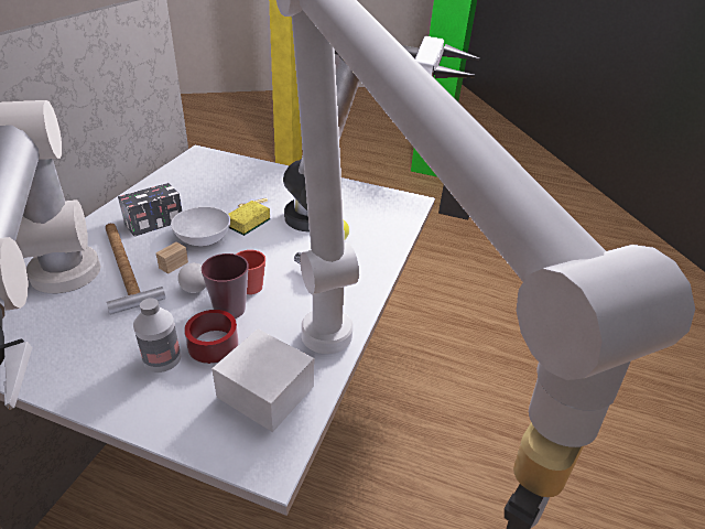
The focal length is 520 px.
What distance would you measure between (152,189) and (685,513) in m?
1.85

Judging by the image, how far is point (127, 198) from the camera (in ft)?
4.07

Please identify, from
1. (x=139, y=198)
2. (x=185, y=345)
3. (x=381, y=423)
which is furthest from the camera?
(x=381, y=423)

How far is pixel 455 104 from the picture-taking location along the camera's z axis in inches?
19.11

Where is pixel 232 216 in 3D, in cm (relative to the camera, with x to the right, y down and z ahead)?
(-29.9, -12.0, 128.9)

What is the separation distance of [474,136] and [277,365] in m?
0.55

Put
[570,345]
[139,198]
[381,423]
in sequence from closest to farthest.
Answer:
[570,345] < [139,198] < [381,423]

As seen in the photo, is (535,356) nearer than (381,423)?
Yes

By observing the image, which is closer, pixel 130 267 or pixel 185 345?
pixel 185 345

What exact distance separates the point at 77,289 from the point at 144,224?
235 millimetres

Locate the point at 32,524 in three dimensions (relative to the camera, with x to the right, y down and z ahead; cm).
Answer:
(-90.7, 73.5, 146.2)

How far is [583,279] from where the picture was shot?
32.8cm

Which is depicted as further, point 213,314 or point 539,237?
point 213,314

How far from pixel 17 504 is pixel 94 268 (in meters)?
0.77

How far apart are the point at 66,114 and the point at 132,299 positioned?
0.52 m

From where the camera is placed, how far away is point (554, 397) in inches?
15.23

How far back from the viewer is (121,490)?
1573mm

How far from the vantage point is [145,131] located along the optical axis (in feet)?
4.92

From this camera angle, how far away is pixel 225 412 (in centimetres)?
87.0

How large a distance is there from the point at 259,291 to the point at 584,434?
82.0 centimetres

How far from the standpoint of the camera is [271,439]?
0.83 meters

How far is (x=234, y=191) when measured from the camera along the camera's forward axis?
1460mm

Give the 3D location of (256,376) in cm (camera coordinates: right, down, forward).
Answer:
(-15.7, 18.2, 84.0)
